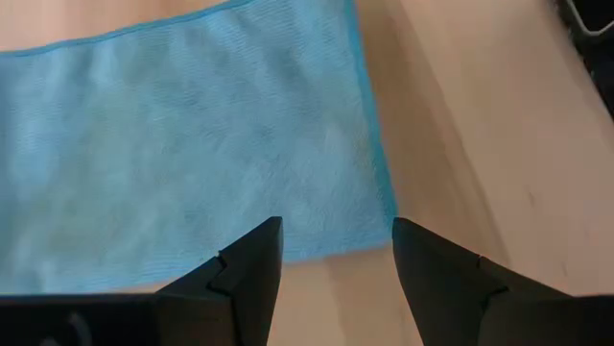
find the forward offset of the blue towel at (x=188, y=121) from the fingertips along the approach axis
Use millimeters. 71 mm
My fingers vs the blue towel: how far apart, left to right? Use millimeters. 76 mm left
Which way, up or down in the wrist camera picture, should the jaws move so they point straight at the blue towel? up
